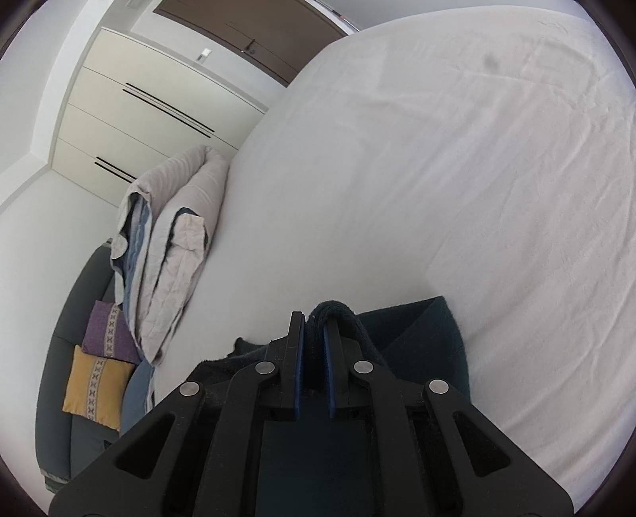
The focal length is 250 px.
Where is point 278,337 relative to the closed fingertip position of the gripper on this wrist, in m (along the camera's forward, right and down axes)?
(0.137, -0.038, 0.054)

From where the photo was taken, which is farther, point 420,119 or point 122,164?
point 122,164

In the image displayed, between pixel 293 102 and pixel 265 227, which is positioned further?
pixel 293 102

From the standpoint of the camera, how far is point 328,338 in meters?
0.096

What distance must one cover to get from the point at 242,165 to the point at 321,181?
0.635 meters

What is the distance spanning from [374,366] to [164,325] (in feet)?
2.488

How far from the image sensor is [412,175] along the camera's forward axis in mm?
205

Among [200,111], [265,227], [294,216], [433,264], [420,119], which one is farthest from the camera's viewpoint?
[200,111]

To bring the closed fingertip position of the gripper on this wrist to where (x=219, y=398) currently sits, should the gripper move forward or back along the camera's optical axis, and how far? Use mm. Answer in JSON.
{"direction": "back", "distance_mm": 65}

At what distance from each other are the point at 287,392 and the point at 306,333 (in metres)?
0.040

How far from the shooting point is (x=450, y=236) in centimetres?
15.7

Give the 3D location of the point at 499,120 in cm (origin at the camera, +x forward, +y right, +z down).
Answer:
(14.0, 16.1, -11.6)

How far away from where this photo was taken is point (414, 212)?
19.0 centimetres

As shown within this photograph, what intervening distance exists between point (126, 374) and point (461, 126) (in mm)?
1543

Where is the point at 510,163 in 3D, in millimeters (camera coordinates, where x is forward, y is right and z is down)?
(128, 146, -68)

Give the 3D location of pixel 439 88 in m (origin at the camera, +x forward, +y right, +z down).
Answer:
(0.208, 0.148, -0.194)

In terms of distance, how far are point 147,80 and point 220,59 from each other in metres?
0.746

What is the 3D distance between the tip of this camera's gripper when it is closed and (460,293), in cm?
9.5

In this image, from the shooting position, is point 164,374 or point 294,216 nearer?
point 294,216

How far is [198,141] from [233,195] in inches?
57.49

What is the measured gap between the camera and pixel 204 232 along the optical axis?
630 mm

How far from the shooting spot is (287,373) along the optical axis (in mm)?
77

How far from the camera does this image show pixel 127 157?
1.607 meters

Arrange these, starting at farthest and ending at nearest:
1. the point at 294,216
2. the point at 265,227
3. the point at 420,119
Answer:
the point at 265,227, the point at 294,216, the point at 420,119

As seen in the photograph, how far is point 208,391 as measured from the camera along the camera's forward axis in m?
0.067

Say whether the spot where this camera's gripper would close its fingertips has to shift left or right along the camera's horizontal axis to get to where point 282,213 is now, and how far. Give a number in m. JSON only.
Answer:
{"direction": "left", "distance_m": 0.049}

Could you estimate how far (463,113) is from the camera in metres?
0.174
